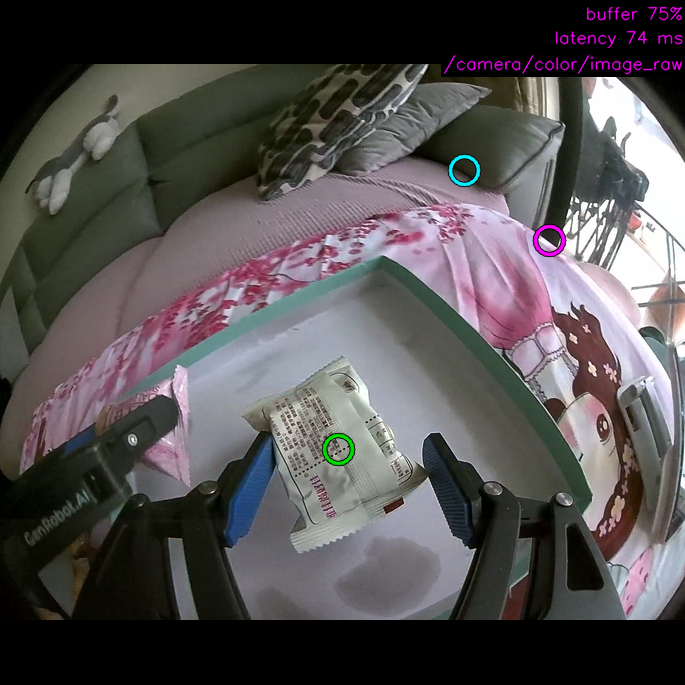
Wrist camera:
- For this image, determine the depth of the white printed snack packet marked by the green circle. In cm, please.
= 10.5
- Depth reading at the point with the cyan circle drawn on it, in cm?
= 37.6
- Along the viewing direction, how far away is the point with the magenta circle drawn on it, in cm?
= 75.5
